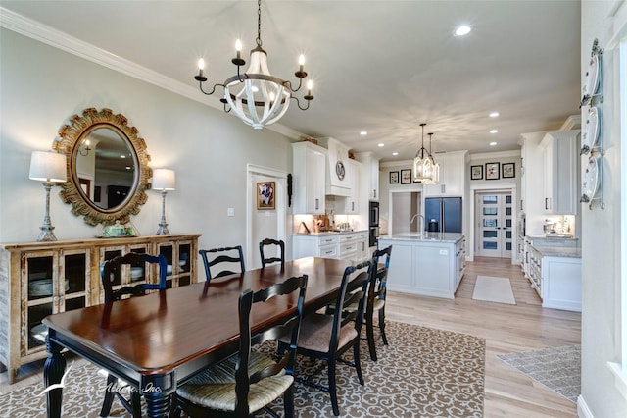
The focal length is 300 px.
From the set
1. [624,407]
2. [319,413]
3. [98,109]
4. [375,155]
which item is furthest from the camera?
[375,155]

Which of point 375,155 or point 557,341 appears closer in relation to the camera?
point 557,341

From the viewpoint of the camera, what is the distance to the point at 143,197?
10.9 ft

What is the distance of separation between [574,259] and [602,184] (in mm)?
2989

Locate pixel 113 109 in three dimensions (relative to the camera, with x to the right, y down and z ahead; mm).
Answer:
(-2035, -1010, 3084)

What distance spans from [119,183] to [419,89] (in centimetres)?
365

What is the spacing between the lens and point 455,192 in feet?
24.7

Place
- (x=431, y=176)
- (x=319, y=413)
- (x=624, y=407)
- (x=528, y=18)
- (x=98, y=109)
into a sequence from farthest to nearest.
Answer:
(x=431, y=176) > (x=98, y=109) > (x=528, y=18) > (x=319, y=413) > (x=624, y=407)

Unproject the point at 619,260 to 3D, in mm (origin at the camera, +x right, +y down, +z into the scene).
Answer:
(1411, 237, 1399)

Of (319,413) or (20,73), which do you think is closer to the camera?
(319,413)

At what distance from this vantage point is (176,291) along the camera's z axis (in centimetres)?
206

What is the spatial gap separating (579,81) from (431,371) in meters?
3.69

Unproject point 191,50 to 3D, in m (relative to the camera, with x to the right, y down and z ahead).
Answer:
(-1.18, -1.53, 2.94)

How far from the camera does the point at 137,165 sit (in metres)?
3.26

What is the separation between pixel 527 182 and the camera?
596 cm

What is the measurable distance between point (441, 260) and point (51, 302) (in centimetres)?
464

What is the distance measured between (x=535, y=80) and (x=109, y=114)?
470 centimetres

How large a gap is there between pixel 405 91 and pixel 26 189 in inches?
160

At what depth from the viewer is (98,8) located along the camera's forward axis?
2352 millimetres

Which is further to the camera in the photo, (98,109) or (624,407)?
(98,109)

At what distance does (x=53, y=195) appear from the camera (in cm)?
268

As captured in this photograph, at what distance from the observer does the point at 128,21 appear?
8.23 feet

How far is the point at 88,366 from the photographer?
2.57m
